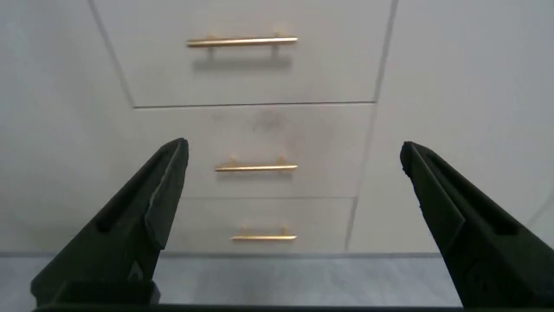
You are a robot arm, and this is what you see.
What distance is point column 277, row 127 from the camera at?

About 46.3 cm.

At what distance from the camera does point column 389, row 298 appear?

About 69.1 cm.

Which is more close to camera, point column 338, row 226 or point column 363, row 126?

Point column 363, row 126.

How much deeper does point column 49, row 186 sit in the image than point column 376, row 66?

About 17.5 cm.

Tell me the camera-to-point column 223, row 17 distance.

About 35.6 cm.

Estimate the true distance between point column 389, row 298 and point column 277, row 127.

About 53.6 cm.

